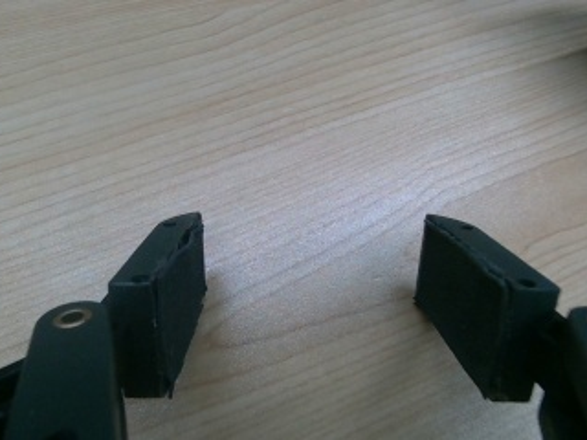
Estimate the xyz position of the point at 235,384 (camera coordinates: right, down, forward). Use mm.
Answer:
(-14, 39, 95)

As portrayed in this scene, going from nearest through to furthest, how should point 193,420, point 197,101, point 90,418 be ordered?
point 90,418
point 193,420
point 197,101

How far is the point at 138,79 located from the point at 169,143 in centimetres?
3.5

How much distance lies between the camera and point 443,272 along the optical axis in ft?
0.272

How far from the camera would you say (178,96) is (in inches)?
5.63

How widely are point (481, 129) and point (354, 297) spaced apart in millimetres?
79

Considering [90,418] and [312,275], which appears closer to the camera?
[90,418]

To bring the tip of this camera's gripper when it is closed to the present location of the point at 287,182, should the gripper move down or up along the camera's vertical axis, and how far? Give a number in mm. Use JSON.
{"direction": "up", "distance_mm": 19}

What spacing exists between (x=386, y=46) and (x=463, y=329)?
0.124 metres

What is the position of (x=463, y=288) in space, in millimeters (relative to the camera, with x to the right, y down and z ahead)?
(32, 13, 76)

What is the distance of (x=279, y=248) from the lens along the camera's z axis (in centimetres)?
11.4

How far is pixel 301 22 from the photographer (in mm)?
168

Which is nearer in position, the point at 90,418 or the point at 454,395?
the point at 90,418

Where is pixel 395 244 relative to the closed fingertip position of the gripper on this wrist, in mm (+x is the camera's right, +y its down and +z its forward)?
(25, -1, 2)

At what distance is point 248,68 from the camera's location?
0.498 ft

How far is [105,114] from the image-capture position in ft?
0.449

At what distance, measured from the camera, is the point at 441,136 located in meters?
0.138

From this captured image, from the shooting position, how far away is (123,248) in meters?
0.112

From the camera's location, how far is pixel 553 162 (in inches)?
5.30

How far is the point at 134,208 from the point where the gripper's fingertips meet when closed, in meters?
0.053

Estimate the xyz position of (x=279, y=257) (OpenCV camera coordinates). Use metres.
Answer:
(-0.004, 0.011, 0.112)

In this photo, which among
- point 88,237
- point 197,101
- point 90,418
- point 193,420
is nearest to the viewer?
point 90,418

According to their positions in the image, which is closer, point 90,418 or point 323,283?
point 90,418

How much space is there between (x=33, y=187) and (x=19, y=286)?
0.109 feet

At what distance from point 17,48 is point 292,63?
0.110m

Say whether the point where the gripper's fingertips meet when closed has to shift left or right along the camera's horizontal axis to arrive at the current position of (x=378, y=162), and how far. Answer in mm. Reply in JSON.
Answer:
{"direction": "right", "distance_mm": 24}

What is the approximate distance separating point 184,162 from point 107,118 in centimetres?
3.5
